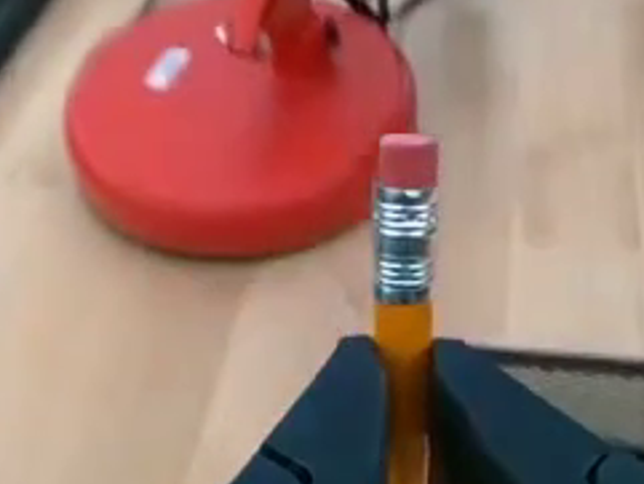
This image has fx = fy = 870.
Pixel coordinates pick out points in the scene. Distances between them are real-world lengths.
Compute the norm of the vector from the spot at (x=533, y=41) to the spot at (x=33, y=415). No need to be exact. Around 11 in.
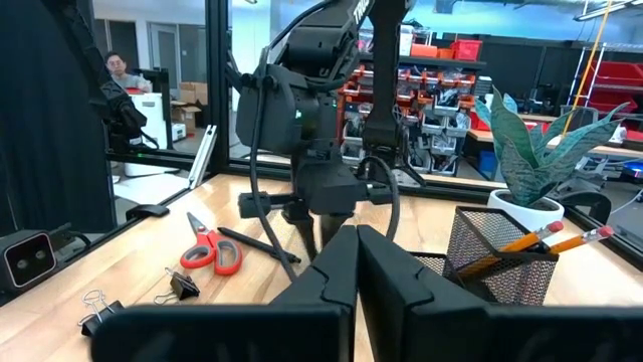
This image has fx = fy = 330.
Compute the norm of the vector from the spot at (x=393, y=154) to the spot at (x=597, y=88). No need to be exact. Around 146 in.
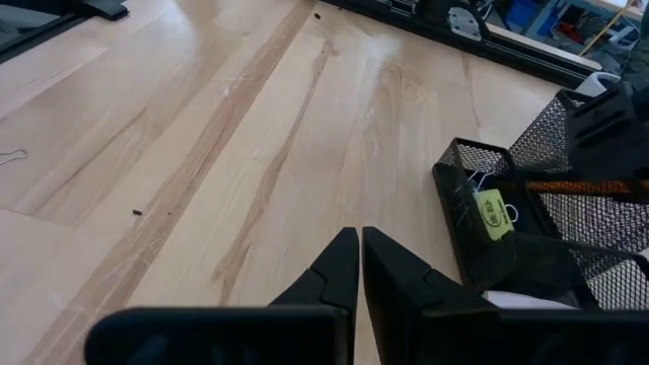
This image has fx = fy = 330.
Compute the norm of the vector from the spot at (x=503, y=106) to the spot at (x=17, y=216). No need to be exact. Around 19 in.
